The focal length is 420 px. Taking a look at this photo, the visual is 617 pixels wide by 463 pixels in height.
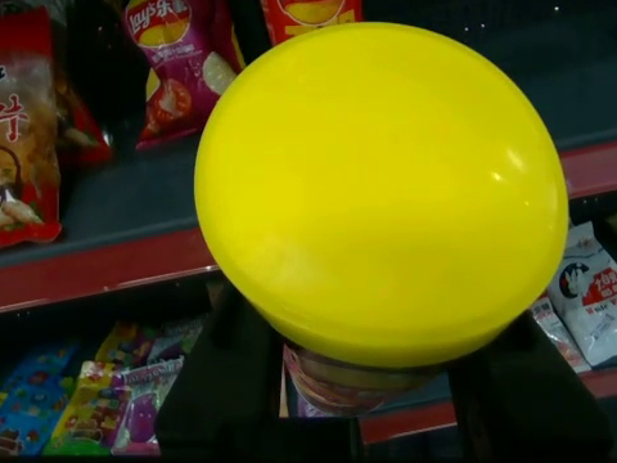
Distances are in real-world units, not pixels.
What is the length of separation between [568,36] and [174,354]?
738 millimetres

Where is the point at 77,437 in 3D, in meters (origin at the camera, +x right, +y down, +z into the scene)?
(-0.366, 0.329, 0.670)

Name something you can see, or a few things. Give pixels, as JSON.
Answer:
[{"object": "yellow-lidded chip can", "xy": [381, 180]}]

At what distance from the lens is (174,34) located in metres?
0.442

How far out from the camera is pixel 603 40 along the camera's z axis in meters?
0.459

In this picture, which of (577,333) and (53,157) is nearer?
(53,157)

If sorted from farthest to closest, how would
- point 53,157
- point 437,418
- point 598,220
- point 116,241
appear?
point 598,220 → point 437,418 → point 53,157 → point 116,241

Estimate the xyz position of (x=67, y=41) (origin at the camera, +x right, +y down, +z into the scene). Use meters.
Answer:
(-0.284, -0.225, 0.506)

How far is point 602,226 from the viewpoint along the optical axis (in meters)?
0.733

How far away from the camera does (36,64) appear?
449 millimetres

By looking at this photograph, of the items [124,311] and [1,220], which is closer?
[1,220]

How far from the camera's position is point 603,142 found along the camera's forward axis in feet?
1.001

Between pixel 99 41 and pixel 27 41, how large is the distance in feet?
0.292

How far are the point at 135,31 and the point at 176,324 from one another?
0.502 metres

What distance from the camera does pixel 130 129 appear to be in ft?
1.754

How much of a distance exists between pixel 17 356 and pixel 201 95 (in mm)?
680

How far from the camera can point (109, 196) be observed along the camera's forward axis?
1.371 feet

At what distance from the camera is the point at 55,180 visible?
0.425m
